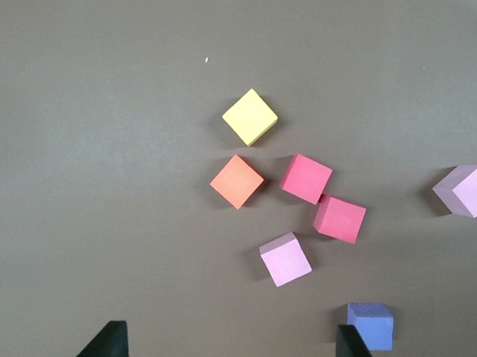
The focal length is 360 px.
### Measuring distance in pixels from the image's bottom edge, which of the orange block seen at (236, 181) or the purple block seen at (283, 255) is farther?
the orange block

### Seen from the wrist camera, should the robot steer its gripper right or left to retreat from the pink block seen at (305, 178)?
left

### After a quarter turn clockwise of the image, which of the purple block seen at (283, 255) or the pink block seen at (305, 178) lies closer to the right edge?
the pink block

